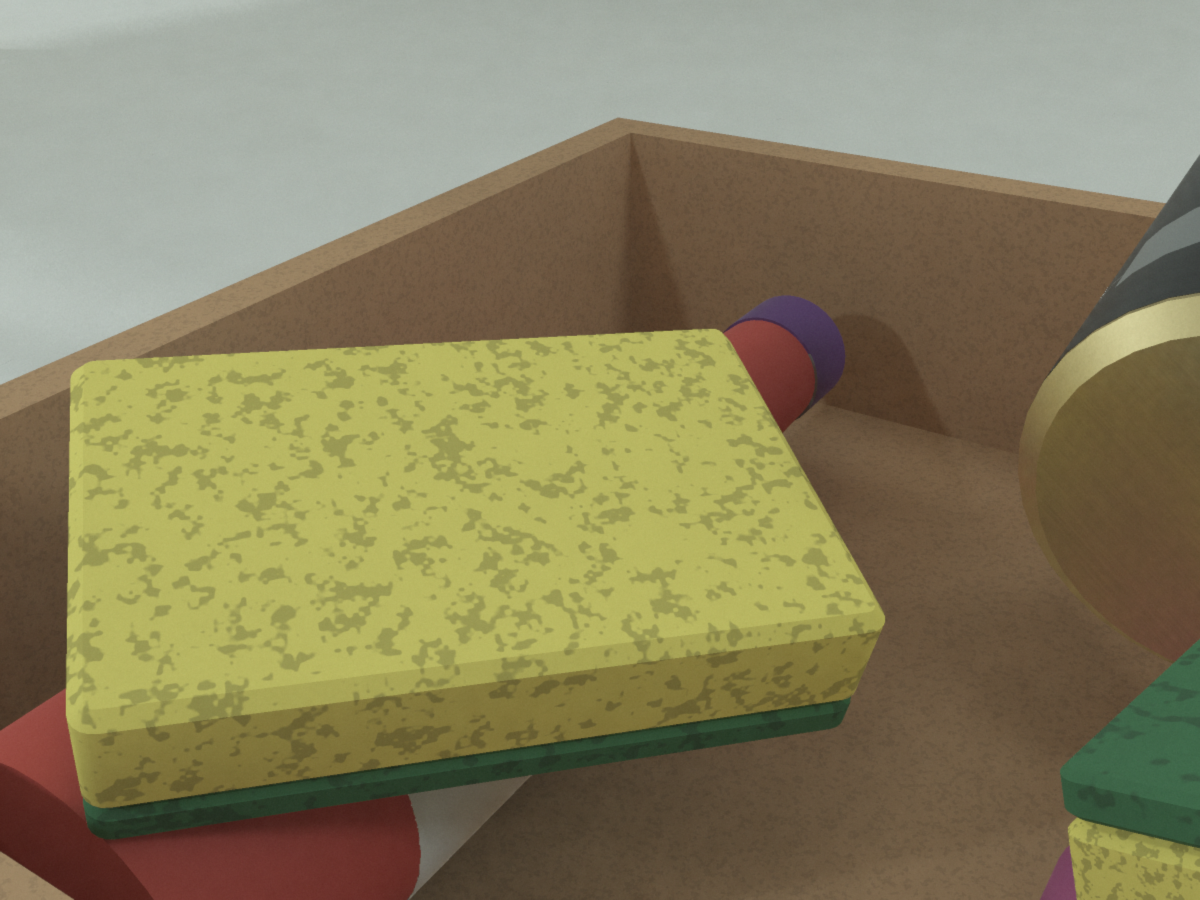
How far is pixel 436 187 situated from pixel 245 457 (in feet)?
1.371

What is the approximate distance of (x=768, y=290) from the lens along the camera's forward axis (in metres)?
0.385

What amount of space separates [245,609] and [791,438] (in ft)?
0.756

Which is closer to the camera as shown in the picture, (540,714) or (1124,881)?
(1124,881)

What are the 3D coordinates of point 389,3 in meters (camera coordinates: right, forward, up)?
(-0.154, 0.968, 0.328)

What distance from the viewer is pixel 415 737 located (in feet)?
0.555

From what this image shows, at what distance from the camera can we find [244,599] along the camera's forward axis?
0.550 ft

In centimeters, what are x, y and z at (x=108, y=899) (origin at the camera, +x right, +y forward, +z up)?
(-6.5, 17.5, -6.0)

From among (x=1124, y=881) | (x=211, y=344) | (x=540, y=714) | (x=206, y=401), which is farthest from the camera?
(x=211, y=344)

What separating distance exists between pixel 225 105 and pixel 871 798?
59.2cm

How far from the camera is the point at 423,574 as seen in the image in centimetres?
17.5

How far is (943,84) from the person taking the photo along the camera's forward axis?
0.732 m

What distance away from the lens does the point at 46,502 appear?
0.248m

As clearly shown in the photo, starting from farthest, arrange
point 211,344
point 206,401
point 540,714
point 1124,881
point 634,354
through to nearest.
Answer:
point 211,344, point 634,354, point 206,401, point 540,714, point 1124,881

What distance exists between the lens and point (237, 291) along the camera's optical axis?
28.6 centimetres

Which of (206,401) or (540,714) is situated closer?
(540,714)

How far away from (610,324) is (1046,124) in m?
0.356

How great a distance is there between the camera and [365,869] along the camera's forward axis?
0.629ft

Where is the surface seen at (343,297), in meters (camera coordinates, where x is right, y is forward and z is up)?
(-0.059, 0.303, 0.035)

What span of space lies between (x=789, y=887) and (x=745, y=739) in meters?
0.054

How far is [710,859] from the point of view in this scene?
23.7 cm

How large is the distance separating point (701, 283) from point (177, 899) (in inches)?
10.50

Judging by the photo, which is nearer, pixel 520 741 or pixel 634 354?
pixel 520 741
